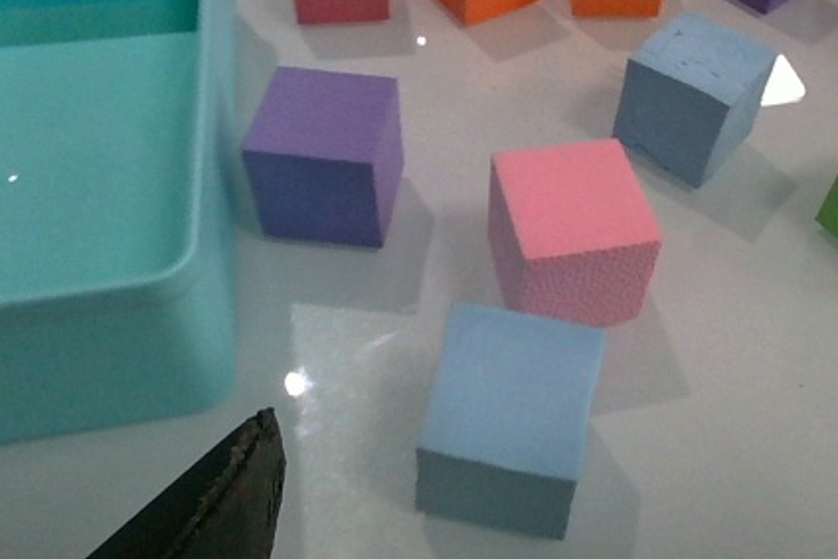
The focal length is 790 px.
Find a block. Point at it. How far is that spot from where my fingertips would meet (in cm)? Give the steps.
Where the fingertips would meet: at (580, 402), depth ≈ 10.2 cm
Block: at (501, 451), depth ≈ 26.0 cm
Forward = object depth - fingertip depth = 26.0 - 10.2 = 15.8 cm
Right of the fingertips ≈ -1.2 cm
Down from the fingertips ≈ 4.9 cm
Straight-line distance = √(forward² + right² + down²) = √(15.8² + (-1.2)² + 4.9²) = 16.6 cm
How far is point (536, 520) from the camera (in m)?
0.289
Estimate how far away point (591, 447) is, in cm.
32.8
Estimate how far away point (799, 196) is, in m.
0.432
